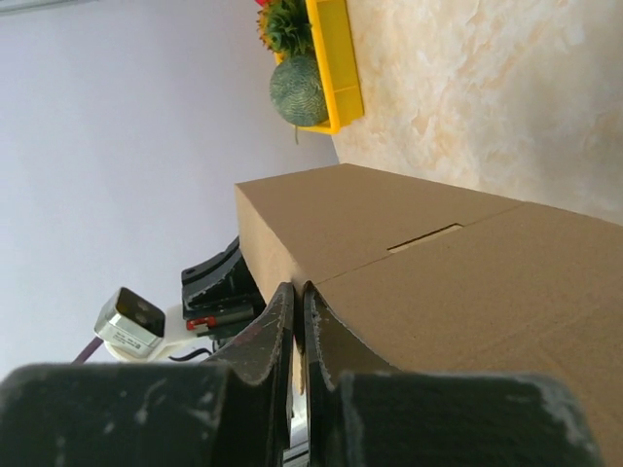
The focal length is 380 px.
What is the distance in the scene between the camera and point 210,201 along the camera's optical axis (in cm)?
78.4

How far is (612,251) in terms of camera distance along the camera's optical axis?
0.135 metres

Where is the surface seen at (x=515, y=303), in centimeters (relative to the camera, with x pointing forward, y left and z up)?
(11.1, -6.0, -2.0)

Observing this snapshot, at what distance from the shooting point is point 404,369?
94 mm

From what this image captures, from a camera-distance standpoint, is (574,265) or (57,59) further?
(57,59)

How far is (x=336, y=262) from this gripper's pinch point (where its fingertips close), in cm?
1.8

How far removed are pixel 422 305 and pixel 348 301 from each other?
0.022 m

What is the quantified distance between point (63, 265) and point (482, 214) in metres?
0.784

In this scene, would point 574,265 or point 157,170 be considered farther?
point 157,170

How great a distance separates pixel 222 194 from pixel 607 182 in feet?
2.140

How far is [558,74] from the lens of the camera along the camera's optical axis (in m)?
0.286

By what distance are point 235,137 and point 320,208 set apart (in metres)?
0.642

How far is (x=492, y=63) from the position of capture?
0.341 metres

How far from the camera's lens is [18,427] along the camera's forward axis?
3.0 cm

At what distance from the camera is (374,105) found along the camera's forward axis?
1.880ft

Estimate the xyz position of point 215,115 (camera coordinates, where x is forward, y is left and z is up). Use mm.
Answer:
(781, 197, 249)

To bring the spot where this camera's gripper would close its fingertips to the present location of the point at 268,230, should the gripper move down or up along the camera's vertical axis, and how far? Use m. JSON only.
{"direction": "up", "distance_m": 0.023}

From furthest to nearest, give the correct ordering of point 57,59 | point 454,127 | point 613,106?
point 57,59, point 454,127, point 613,106

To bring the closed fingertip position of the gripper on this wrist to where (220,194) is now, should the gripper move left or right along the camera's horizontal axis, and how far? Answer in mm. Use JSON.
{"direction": "left", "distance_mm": 184}

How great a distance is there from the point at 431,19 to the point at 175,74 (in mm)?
550

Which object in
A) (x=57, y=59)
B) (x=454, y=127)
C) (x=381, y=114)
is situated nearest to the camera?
(x=454, y=127)

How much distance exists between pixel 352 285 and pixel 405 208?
79mm

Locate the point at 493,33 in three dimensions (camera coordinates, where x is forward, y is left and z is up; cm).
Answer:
(33.0, -15.9, 17.8)

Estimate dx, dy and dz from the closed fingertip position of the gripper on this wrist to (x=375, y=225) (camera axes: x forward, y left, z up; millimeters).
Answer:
(25, -33, 25)

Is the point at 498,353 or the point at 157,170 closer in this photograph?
the point at 498,353

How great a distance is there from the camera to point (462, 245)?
146mm

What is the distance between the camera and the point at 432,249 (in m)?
0.145
